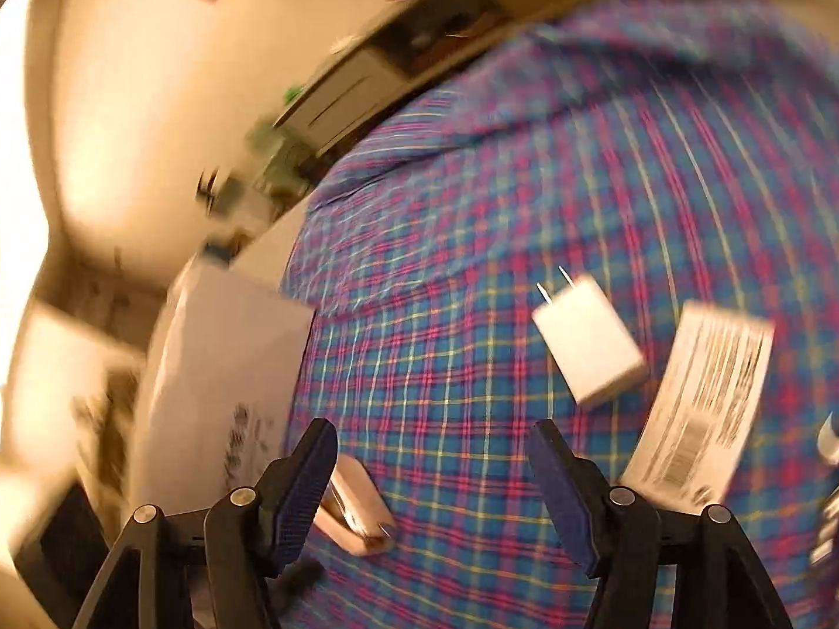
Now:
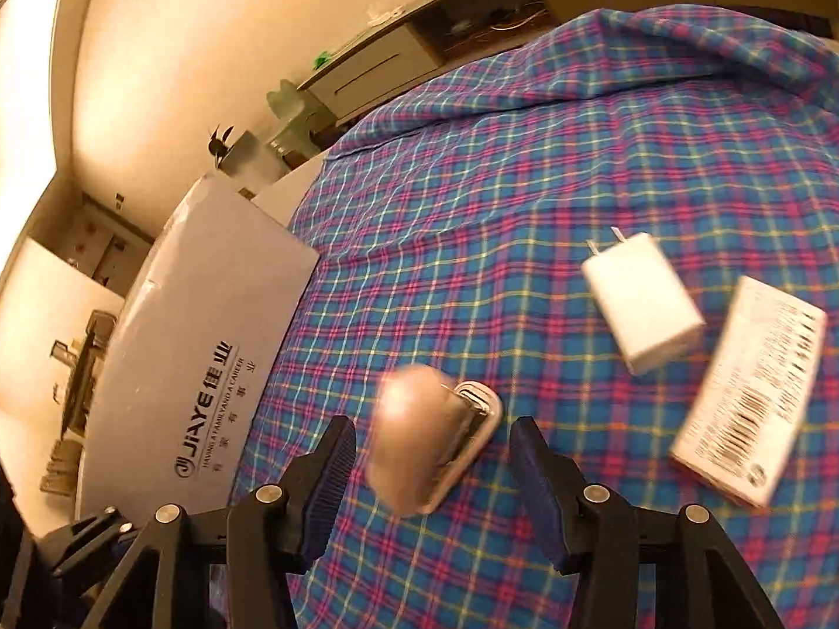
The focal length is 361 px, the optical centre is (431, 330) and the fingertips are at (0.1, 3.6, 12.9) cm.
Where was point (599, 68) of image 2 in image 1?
[542, 90]
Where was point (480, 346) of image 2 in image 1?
[457, 392]
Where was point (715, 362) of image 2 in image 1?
[659, 393]
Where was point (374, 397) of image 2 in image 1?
[377, 442]
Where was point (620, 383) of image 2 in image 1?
[579, 417]
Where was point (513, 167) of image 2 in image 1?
[473, 209]
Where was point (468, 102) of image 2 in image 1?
[425, 143]
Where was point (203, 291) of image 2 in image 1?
[214, 363]
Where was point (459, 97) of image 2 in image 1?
[416, 137]
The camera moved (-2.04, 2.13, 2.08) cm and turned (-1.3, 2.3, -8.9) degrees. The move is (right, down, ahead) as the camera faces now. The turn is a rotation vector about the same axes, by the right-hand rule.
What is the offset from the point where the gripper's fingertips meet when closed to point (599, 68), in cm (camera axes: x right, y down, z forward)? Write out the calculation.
Same point in image 1: (542, 90)
Lens distortion: too large to triangulate
Depth ≈ 17.0 cm
Right of the camera ≈ 11.0 cm
Down from the camera ≈ -17.2 cm
From the fingertips = (right, down, depth) − fingertips = (11.0, -17.2, 17.0) − (0.1, 3.6, 12.9) = (10.9, -20.8, 4.1) cm
Between the fingers? no
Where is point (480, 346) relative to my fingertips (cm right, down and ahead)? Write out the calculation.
Same point in image 1: (457, 392)
Lens distortion: small
Corrected for the turn = (457, 392) rotated by (1.3, -2.3, 8.9) degrees = (433, 386)
Shift in x = 433 − 480 = -47 px
Pixels from centre = 433 − 431 = 2 px
Depth = (focal length × move right − pixels from centre × move ahead) ÷ shift = (361 × (-2.04) − 2 × 2.08) ÷ (-47) = (-736.44 − 4.16) ÷ (-47) = -740.6 ÷ (-47) = 15.8 cm
Right of the camera = (x − centre x) × depth ÷ focal length = (480 − 431) × 15.8 ÷ 361 = 2.1 cm
Down from the camera = (y − centre y) × depth ÷ focal length = (346 − 330) × 15.8 ÷ 361 = 0.7 cm
From the fingertips = (right, down, depth) − fingertips = (2.1, 0.7, 15.8) − (0.1, 3.6, 12.9) = (2.0, -2.9, 2.9) cm
Between the fingers? no
